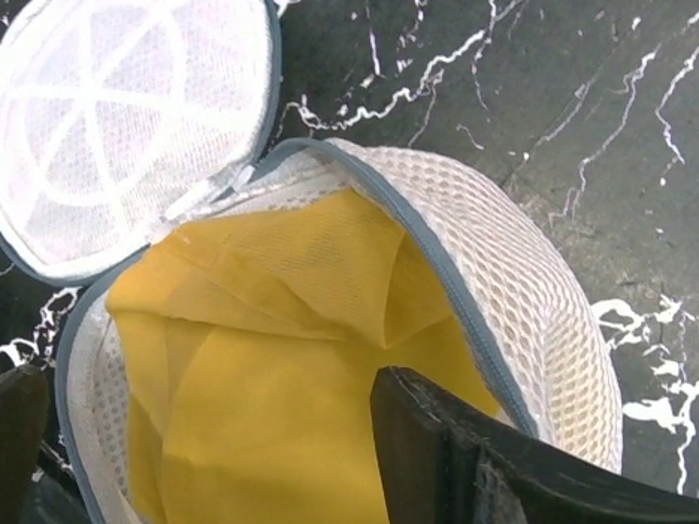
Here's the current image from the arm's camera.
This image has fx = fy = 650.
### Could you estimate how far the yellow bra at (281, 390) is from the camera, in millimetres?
179 mm.

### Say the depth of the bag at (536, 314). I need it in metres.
0.156 m.

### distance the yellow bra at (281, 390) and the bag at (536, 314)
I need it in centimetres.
6.9 cm.

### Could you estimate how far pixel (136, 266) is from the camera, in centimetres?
18.6 cm.

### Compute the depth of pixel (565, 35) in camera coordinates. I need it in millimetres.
265 mm.

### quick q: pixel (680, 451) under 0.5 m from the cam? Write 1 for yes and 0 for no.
1

